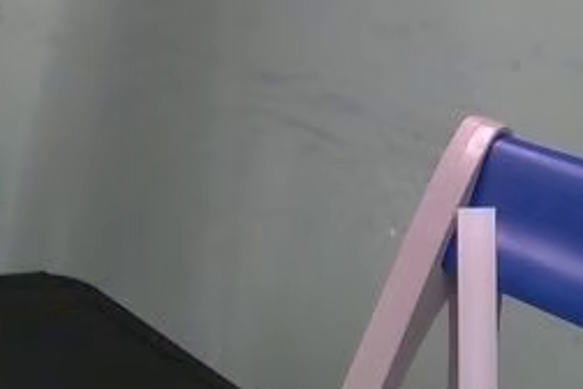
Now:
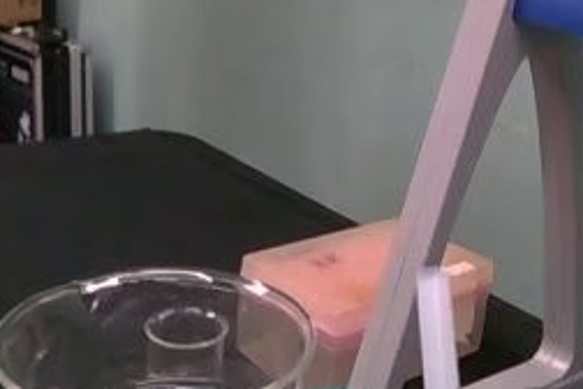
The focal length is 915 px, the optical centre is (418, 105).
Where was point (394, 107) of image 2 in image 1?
[289, 264]
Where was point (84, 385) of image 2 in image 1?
out of view
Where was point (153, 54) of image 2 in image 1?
[43, 173]
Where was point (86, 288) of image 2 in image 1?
out of view
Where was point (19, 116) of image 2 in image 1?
out of view
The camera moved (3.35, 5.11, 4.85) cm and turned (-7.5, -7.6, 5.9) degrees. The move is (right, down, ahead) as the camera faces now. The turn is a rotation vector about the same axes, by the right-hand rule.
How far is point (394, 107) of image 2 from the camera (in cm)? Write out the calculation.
Same point in image 1: (289, 264)
Lens distortion: small
With the camera's turn undone = (289, 264) rotated by (7.5, 7.6, -5.9) degrees = (423, 148)
Shift in y = 148 - 107 = 41 px
Pixels from centre = 148 - 105 = 43 px
Depth = (focal length * move down - pixels from centre * move ahead) / shift = (915 * 5.11 - 43 * 4.85) / 41 = (4675.65 - 208.55) / 41 = 4467.1 / 41 = 109.0 cm
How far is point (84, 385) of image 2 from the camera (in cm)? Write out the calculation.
Same point in image 1: out of view, so can't triangulate
Estimated depth ≈ 29.3 cm
